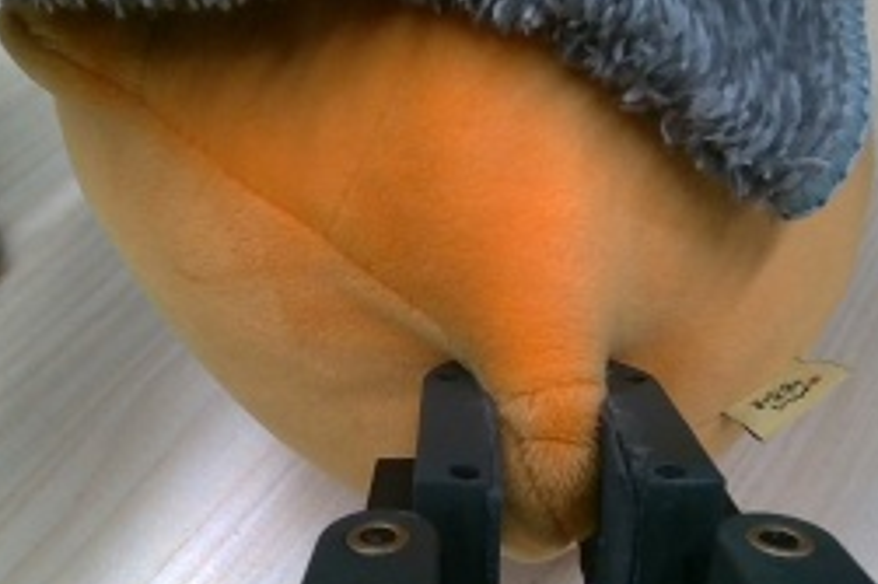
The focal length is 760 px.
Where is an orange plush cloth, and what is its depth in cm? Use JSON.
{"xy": [390, 201], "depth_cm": 10.7}
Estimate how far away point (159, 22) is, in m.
0.099
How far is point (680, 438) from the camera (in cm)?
8.3
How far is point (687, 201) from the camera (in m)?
0.103
